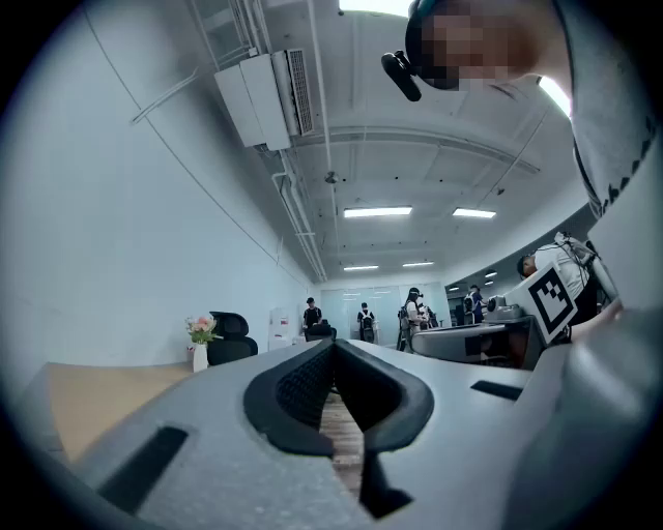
Q1. Where along the depth axis is the surface at (235, 155), counting from the camera, in m? Answer in JSON.
A1. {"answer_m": 1.50}

Q2. farther from camera: the surface at (250, 180) or the surface at (432, 221)? Answer in JSON.
A2. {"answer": "surface at (432, 221)"}

Q3. So how far away from us is the surface at (383, 306) in this picture, in m? Answer in JSON.
A3. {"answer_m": 5.33}

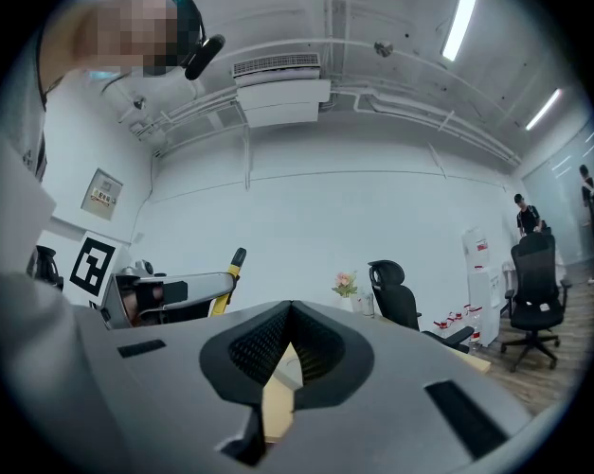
Q4. Where along the depth axis is the surface at (226, 282), counting from the camera, in m? Answer in JSON.
A4. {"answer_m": 0.16}

Q5. farther from camera: the surface at (406, 130) or the surface at (286, 245)? Answer in JSON.
A5. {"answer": "surface at (406, 130)"}

Q6. So how far away from us is the surface at (247, 219) in this picture, in m? Answer in JSON.
A6. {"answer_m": 1.38}

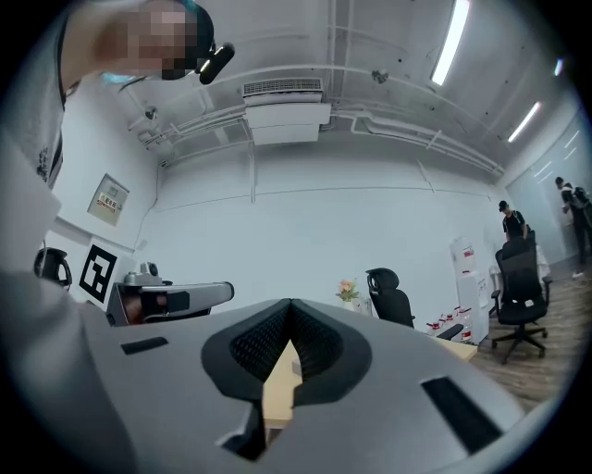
Q7. Where along the depth axis is the surface at (339, 143), counting from the camera, in m? Answer in JSON.
A7. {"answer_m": 1.94}

Q8. farther from camera: the surface at (307, 230) or the surface at (287, 167)? Answer in JSON.
A8. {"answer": "surface at (287, 167)"}

Q9. So how far away from us is the surface at (271, 133) in this picture, in m? Answer in JSON.
A9. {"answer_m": 1.57}

